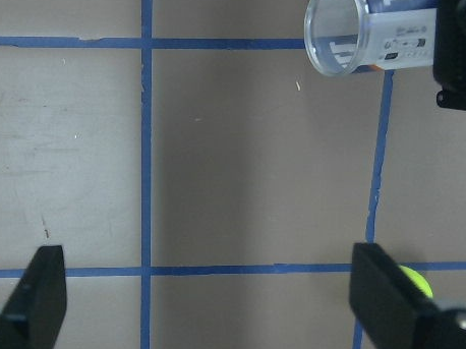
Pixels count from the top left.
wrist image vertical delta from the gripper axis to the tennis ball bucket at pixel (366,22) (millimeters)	up by 81
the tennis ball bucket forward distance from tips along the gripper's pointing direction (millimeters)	204
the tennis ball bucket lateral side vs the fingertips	right
